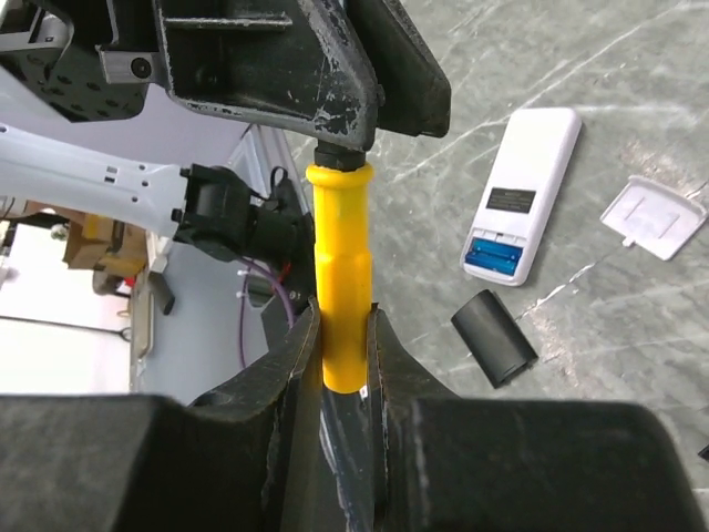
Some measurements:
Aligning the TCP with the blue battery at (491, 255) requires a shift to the right.
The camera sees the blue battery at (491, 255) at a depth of 32.5 cm.
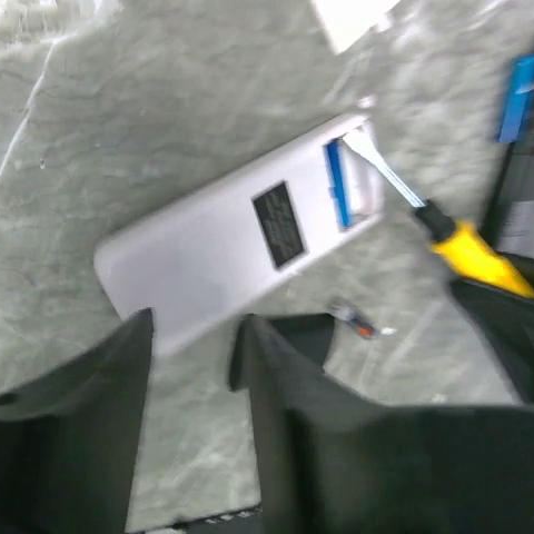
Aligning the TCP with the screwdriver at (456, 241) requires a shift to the right.
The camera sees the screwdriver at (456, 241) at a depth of 19.5 cm.
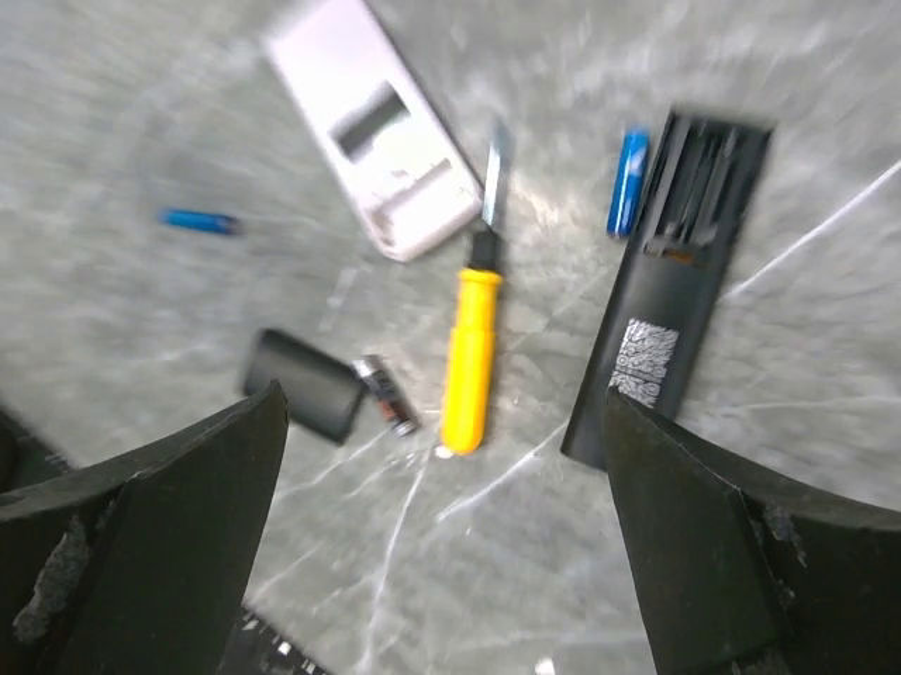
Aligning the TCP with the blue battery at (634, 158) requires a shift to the right.
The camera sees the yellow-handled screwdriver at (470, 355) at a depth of 24.1 cm.
